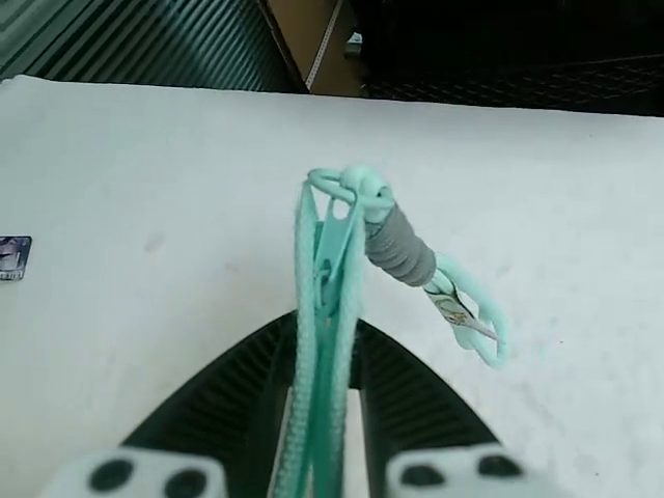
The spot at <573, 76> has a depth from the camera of fifty-six centimetres.
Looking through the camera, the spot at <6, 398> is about thirty-seven centimetres away.
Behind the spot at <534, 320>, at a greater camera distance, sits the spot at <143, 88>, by twenty-two centimetres.
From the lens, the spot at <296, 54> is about one hundred nine centimetres away.
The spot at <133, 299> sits forty centimetres from the camera.
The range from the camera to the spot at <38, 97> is fifty-nine centimetres.
